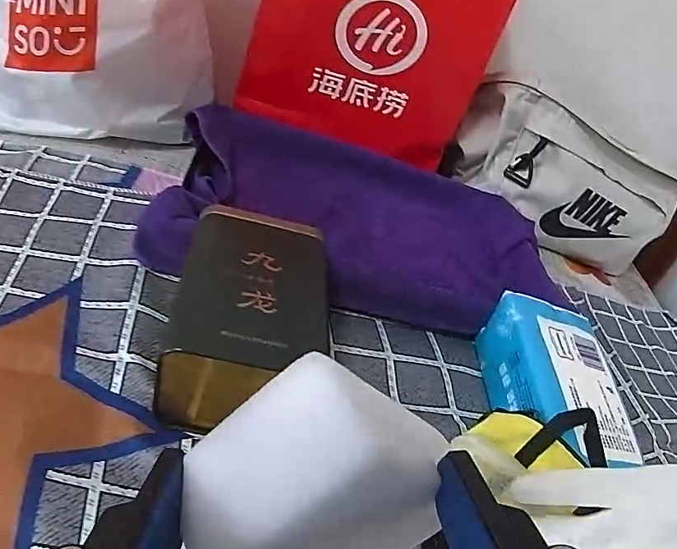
The distance from the camera to the purple towel at x=387, y=235 exceeds that to the blue tissue pack at x=560, y=368 by 14.6 centimetres.
In camera coordinates, the white foam block at x=313, y=468 has a depth of 9.0 centimetres.
Between the red bag at x=372, y=33 and the dark tin box at x=239, y=309, the lens is nearest to the dark tin box.
In the comparison between the surface at x=270, y=223 and the glove at x=634, y=516, the closer to the camera is the glove at x=634, y=516.
A straight line from the white foam block at x=313, y=468 to the dark tin box at x=239, y=309 would be 15.2 centimetres long.
Checking the surface at x=414, y=212 against the surface at x=224, y=265, the farther from the camera turns out to be the surface at x=414, y=212.
The surface at x=125, y=359 appears at a camera distance of 25.8 centimetres.
